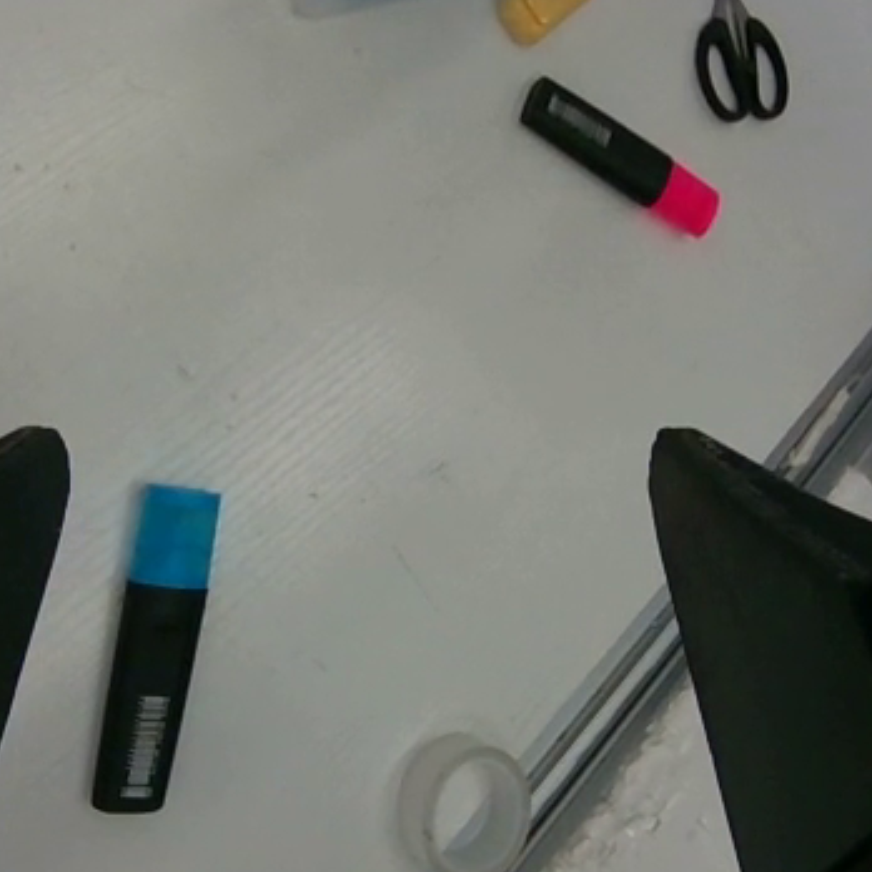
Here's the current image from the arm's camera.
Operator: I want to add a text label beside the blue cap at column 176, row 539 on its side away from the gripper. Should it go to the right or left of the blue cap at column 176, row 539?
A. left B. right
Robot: A. left
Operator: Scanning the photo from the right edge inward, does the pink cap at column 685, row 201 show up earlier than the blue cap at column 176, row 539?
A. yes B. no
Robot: A. yes
